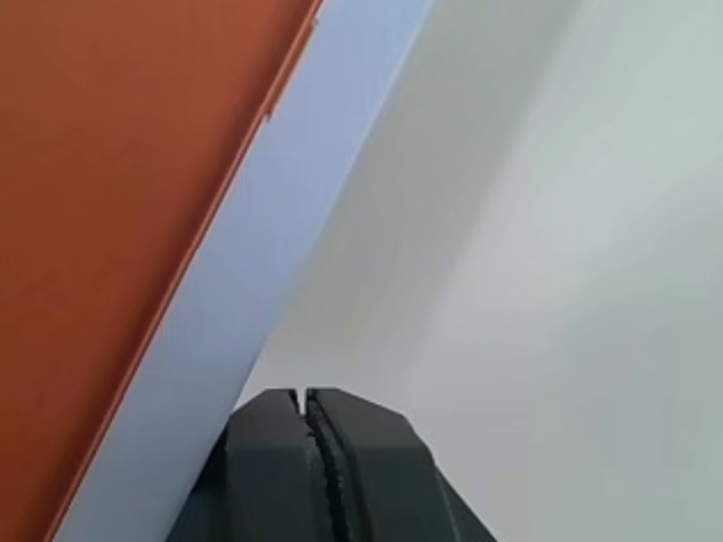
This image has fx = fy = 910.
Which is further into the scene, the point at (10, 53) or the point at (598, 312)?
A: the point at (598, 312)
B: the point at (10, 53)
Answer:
A
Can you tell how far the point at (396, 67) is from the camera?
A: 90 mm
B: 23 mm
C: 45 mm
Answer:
A
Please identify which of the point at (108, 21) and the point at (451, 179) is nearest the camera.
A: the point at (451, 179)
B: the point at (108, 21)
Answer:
B
